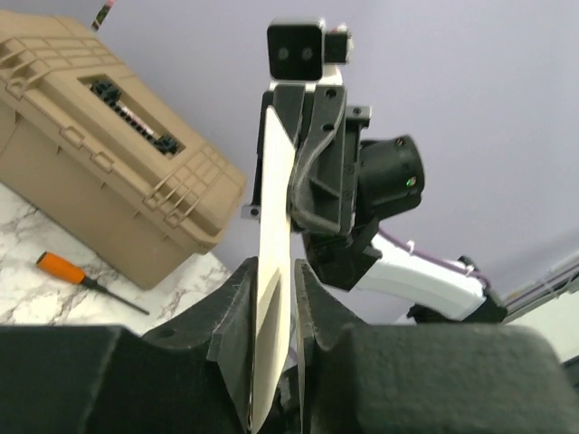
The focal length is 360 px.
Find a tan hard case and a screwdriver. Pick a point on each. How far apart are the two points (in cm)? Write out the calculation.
Tan hard case: pixel (147, 208), depth ≈ 51.8 cm
Screwdriver: pixel (49, 262), depth ≈ 51.2 cm
Offset across the image ≈ 16.4 cm
Depth offset = 51.8 - 51.2 = 0.6 cm
Total distance = √(offset across the image² + depth offset²) = √(16.4² + 0.6²) = 16.4 cm
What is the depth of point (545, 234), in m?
0.74
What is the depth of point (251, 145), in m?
0.78
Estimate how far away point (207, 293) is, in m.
0.75
